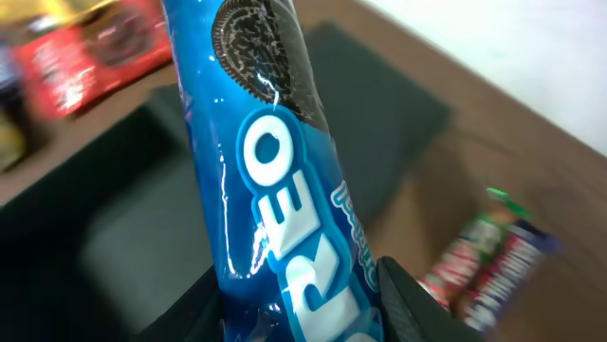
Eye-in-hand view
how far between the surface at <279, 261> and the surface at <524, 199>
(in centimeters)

Roughly 33.3 cm.

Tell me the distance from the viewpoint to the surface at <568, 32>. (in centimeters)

Depth: 30.1 cm.

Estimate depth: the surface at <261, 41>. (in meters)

That's 0.086 m.

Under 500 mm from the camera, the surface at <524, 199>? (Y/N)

Y.

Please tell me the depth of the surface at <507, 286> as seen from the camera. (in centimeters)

Somewhere near 26.1 cm.

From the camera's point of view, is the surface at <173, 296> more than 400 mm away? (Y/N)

N.

